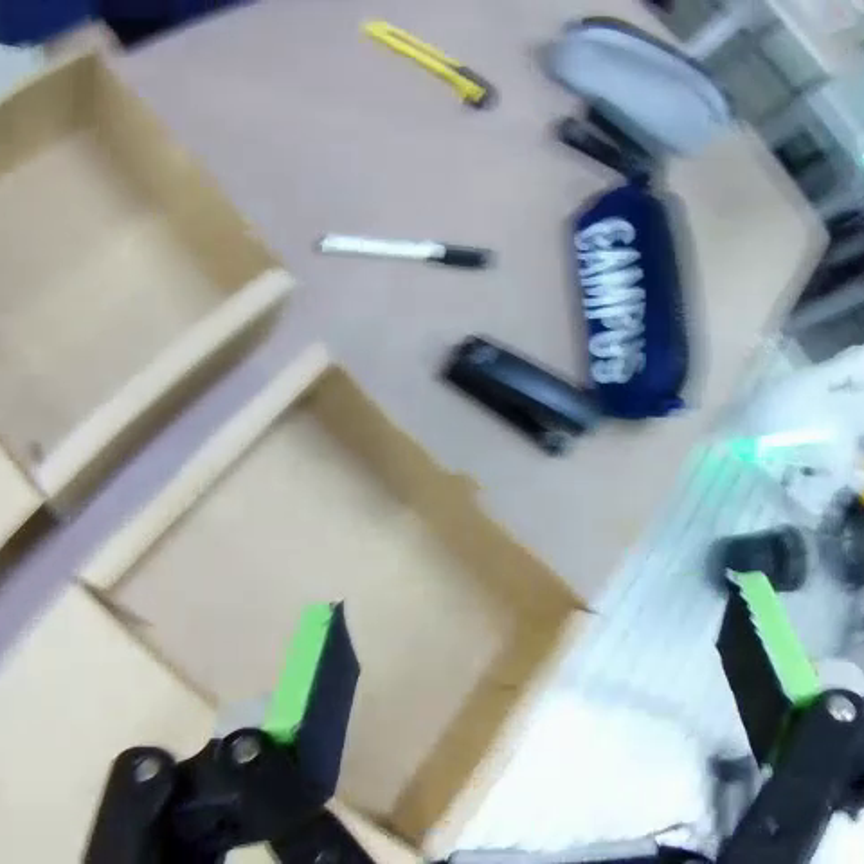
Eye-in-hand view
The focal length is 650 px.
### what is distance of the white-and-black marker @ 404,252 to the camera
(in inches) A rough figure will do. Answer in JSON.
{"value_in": 20}

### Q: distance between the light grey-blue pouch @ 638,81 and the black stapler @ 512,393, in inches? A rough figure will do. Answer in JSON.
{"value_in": 17}

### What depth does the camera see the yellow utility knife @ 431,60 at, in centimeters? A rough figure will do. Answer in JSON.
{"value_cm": 56}

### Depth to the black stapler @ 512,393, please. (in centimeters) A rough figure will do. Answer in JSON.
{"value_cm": 47}

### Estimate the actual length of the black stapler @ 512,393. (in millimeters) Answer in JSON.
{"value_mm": 113}

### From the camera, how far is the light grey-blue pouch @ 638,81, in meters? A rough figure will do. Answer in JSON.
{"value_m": 0.65}

